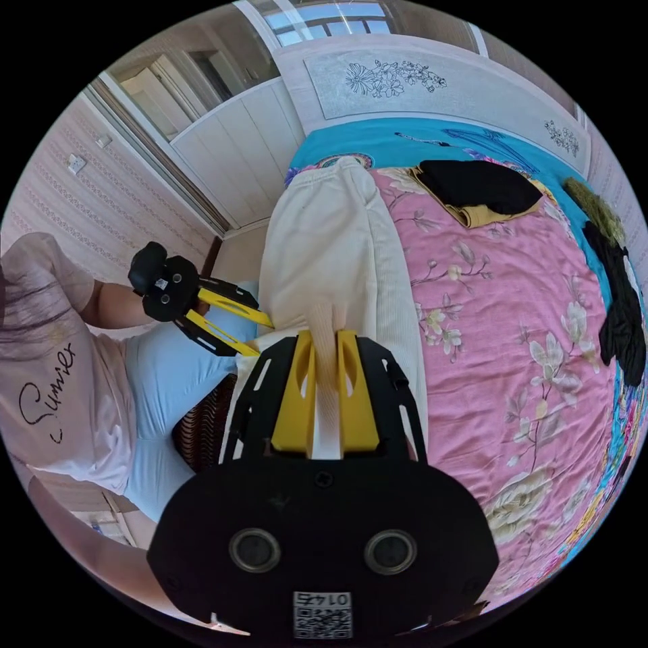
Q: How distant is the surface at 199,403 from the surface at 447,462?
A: 46.2 centimetres
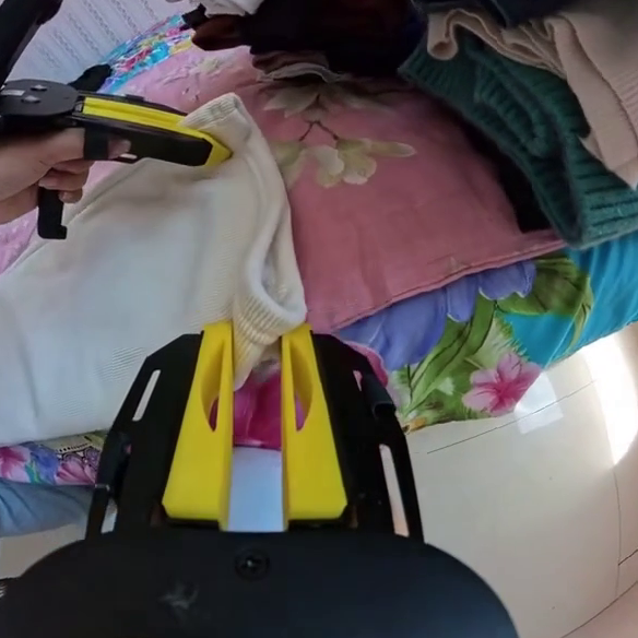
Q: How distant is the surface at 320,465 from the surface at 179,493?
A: 3.3 centimetres
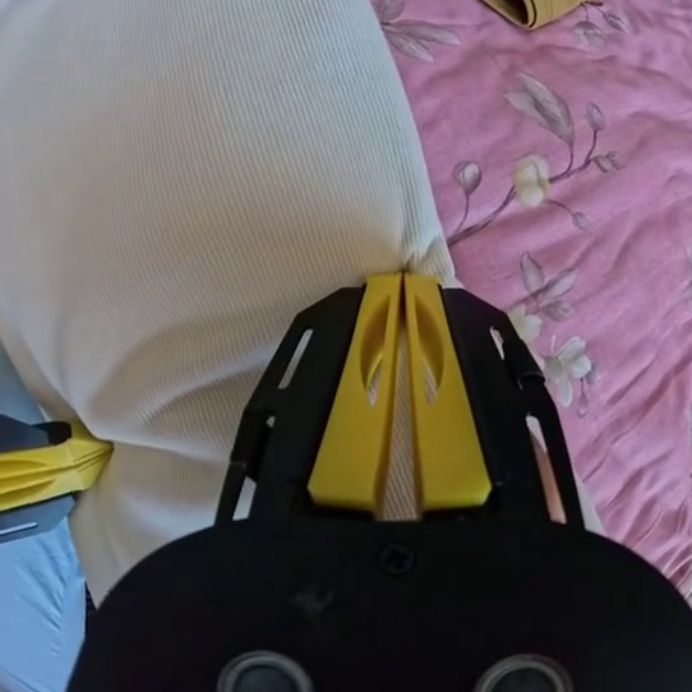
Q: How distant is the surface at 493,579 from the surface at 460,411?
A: 3.6 centimetres
